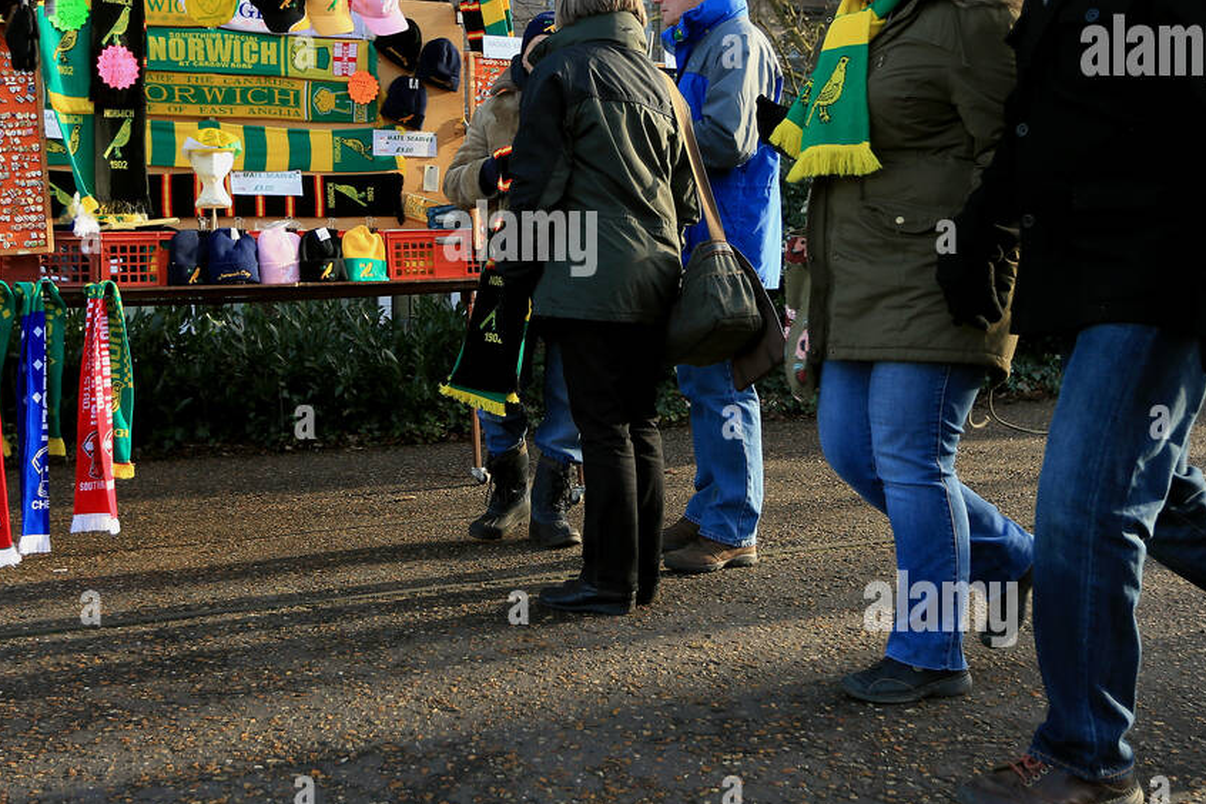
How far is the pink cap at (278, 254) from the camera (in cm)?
626.2
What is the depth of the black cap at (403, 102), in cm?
696.5
